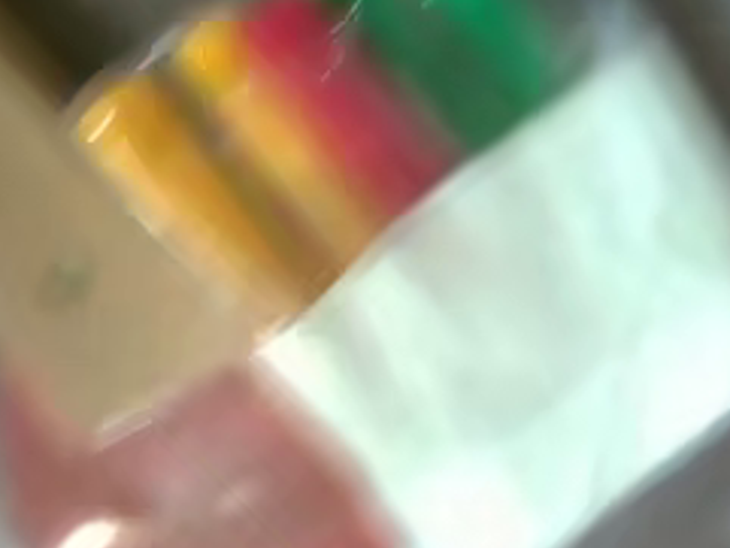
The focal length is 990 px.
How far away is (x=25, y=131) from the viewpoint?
13.6cm

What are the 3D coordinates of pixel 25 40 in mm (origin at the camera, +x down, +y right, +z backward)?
(-37, -54, -153)

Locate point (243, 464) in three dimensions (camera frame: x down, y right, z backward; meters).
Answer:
(0.034, -0.022, -0.181)

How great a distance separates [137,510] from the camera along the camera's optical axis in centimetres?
18.5

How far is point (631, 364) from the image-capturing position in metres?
0.16

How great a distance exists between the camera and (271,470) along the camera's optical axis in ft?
0.59

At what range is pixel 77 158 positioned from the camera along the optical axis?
0.14m

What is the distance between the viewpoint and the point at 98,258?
14.3 cm

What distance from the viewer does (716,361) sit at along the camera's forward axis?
0.534 feet

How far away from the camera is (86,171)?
13.8 cm

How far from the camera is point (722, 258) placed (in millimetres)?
155
